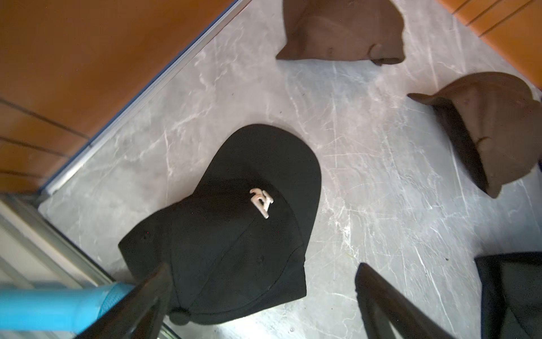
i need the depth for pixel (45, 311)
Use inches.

Roughly 7.3 in.

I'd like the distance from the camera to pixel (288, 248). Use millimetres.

Roughly 227 mm.

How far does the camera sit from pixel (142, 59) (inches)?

Roughly 10.6 in.

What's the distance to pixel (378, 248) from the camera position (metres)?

Roughly 0.281 m.

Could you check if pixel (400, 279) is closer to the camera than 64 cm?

Yep.

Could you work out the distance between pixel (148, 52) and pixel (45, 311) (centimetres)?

Roughly 30.2 cm.

